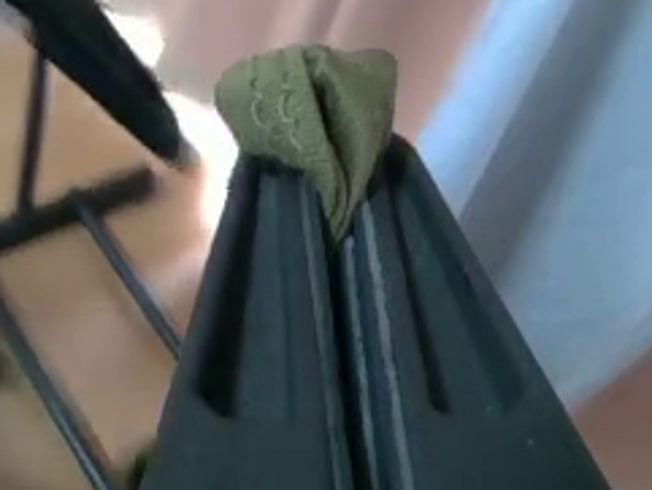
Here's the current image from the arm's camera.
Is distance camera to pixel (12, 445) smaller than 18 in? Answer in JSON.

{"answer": false}

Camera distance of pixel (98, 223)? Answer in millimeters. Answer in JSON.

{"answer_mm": 1057}

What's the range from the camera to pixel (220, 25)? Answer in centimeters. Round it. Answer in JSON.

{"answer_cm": 101}

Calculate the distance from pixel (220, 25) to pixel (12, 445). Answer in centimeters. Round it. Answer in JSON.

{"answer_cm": 51}

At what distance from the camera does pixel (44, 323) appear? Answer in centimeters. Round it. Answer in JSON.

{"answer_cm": 97}

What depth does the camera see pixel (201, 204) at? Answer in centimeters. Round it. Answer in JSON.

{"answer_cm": 113}

